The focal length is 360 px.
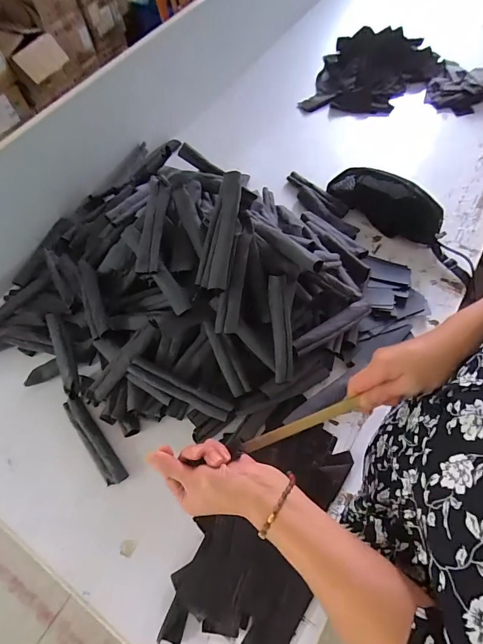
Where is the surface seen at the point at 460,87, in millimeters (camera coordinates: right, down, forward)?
(652, -698, 1074)

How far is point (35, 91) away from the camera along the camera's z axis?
2.03 m

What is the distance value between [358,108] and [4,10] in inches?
75.50

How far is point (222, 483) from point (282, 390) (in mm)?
266

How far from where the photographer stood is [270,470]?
410 mm

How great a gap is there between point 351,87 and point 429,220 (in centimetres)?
55.2

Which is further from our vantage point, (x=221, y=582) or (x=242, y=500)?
(x=221, y=582)

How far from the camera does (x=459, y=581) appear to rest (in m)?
0.21

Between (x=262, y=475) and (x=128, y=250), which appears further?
(x=128, y=250)

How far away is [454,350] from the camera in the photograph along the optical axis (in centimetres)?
38.0

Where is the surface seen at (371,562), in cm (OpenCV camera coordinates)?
(12.2, 22.6, 33.8)

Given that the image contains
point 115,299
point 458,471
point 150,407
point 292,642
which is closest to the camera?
point 458,471

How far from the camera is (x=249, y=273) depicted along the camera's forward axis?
23.45 inches

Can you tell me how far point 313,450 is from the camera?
629 mm

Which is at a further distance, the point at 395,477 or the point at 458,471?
the point at 395,477

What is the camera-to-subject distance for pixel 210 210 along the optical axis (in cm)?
61.9

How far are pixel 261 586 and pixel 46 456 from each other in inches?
16.95

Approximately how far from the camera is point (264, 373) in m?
0.64

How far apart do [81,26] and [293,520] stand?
2827mm

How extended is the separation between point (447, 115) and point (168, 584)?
4.382 ft

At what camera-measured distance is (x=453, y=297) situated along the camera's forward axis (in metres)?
0.77

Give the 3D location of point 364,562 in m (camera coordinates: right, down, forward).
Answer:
(0.115, 0.224, 0.337)

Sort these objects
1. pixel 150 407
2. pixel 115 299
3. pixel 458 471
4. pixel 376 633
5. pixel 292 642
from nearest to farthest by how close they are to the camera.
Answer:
pixel 458 471 < pixel 376 633 < pixel 292 642 < pixel 150 407 < pixel 115 299
